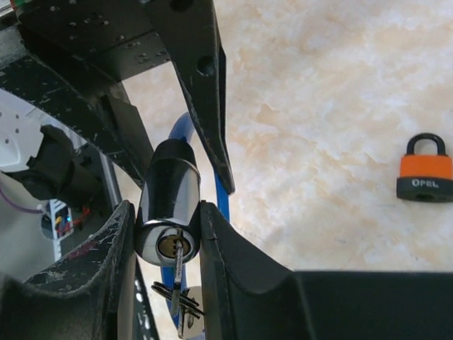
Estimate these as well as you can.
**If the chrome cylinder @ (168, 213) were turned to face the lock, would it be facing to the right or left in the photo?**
right

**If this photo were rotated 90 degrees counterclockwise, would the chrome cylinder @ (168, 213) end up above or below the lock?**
below

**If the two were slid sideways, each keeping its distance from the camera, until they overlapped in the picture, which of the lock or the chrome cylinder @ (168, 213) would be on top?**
the chrome cylinder

